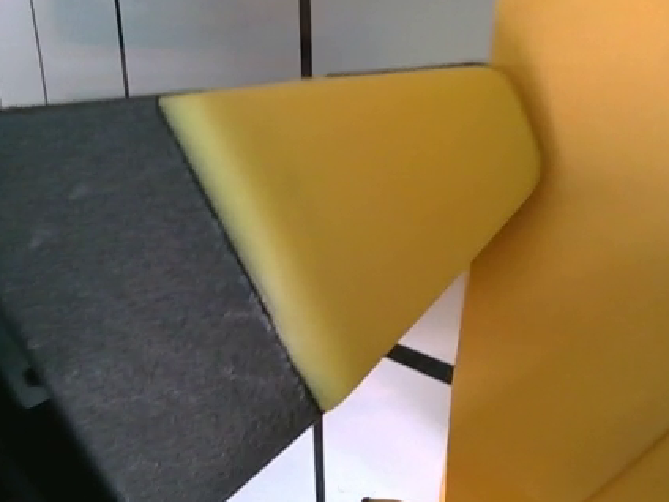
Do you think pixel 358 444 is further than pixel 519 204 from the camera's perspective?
Yes

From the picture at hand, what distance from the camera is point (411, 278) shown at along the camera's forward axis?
0.222 ft

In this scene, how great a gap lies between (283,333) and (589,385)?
1.78 inches

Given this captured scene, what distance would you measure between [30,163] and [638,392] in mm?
75

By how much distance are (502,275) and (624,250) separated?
1.9 centimetres

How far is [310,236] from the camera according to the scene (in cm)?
6.2

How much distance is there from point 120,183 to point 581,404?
0.214 feet

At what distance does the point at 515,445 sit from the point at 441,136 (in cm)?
5.2

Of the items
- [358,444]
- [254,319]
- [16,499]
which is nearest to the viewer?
[254,319]

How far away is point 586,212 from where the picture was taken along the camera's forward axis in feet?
0.26

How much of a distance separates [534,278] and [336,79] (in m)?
0.04

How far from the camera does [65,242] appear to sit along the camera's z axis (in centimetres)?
6.5

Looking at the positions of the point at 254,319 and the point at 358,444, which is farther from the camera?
the point at 358,444

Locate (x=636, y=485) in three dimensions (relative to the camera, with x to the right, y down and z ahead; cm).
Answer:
(4.0, 3.1, 7.9)

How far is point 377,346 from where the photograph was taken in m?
0.07

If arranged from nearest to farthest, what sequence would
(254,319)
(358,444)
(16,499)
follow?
(254,319) < (16,499) < (358,444)

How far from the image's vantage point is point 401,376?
11.6 centimetres

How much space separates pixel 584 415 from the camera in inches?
3.28

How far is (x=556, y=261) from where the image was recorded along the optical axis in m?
0.08

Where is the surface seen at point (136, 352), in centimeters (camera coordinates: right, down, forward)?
(-2.1, 1.1, 6.7)

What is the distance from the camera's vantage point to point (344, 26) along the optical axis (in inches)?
4.51

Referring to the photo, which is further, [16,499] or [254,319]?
[16,499]

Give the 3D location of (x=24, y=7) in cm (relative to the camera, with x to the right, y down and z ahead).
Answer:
(-13.6, -10.6, 28.5)
